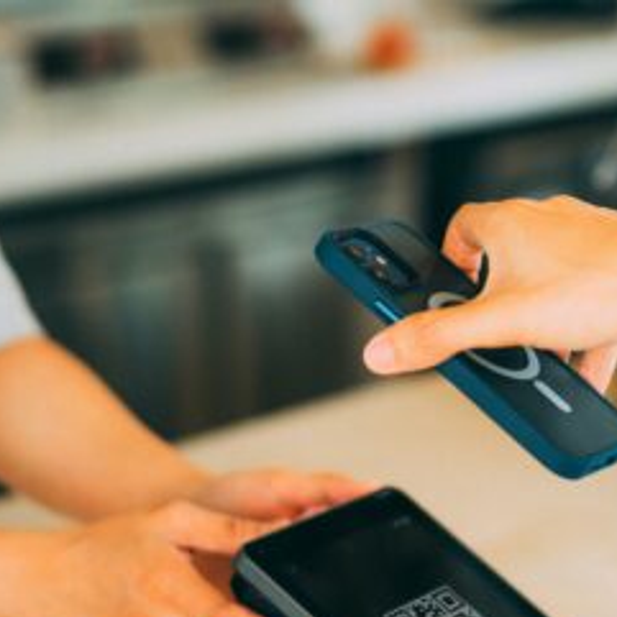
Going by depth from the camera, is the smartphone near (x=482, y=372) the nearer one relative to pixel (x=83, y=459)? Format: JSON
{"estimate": true}
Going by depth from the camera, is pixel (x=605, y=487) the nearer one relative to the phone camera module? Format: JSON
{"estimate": false}
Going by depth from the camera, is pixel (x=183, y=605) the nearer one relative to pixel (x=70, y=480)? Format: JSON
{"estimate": true}
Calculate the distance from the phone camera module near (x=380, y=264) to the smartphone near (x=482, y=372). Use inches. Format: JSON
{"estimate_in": 2.5}
